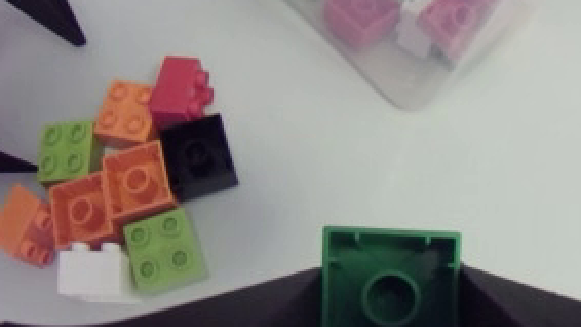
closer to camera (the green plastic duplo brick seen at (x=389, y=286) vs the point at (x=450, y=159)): The green plastic duplo brick seen at (x=389, y=286).
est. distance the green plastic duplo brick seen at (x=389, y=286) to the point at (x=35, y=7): 228 millimeters.
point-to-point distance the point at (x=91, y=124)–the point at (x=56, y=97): 53 millimeters.
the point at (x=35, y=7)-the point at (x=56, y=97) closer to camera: The point at (x=35, y=7).
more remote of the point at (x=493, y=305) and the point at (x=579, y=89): The point at (x=579, y=89).
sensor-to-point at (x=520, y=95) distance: 254 millimeters.
